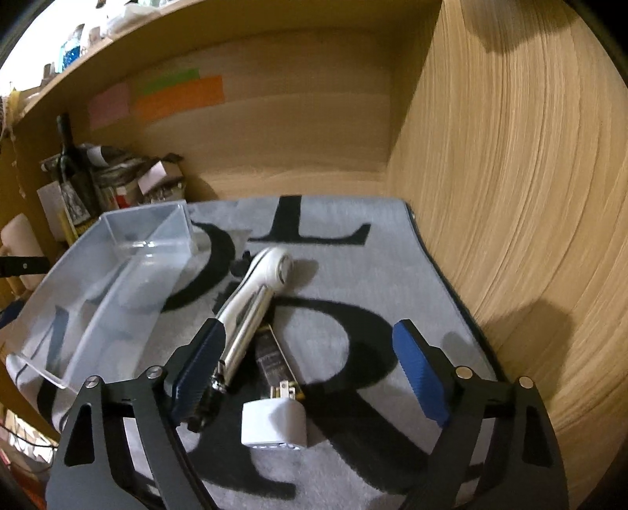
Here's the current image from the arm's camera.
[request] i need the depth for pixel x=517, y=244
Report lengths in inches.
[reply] approx. 4.9 inches
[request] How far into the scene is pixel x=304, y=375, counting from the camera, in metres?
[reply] approx. 0.183 metres
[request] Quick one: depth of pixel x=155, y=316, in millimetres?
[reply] approx. 229 millimetres
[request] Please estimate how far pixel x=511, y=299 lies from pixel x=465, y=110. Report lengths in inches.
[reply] approx. 6.6 inches
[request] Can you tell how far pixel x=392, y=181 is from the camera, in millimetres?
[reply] approx. 421 millimetres
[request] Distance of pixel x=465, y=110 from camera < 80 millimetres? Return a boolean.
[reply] false
